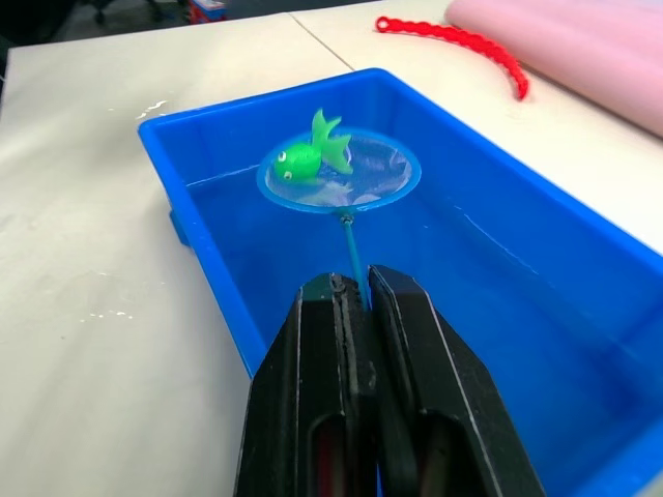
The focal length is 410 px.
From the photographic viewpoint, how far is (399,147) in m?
0.21

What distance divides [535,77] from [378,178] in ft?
1.46

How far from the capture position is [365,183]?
0.624 feet

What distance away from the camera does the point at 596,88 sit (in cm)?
45.1

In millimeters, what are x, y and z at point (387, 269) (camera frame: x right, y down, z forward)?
(12, 5, 86)

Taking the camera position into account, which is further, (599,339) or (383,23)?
(383,23)

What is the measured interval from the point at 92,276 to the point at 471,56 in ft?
1.77

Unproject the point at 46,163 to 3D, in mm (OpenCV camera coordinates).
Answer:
(-271, -77, 379)

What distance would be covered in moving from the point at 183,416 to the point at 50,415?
0.07 metres

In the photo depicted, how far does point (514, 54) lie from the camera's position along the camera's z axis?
530 mm

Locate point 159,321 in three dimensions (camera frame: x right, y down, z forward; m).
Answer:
(-0.111, 0.049, 0.259)

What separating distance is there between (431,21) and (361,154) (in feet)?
1.83

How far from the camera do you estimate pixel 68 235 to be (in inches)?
12.33

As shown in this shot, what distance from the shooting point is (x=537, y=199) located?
233mm

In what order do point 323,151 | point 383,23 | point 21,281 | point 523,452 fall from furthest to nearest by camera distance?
point 383,23 > point 21,281 > point 323,151 > point 523,452

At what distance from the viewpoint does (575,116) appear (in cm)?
45.3

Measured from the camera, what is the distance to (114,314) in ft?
0.86

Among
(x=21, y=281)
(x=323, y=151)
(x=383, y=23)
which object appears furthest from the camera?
(x=383, y=23)

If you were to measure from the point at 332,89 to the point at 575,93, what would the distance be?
350 mm

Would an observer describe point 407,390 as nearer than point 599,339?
Yes

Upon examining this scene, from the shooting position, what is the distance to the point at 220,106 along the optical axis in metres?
0.29

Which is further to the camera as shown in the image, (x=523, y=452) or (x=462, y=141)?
(x=462, y=141)

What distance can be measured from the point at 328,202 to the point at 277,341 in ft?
0.39
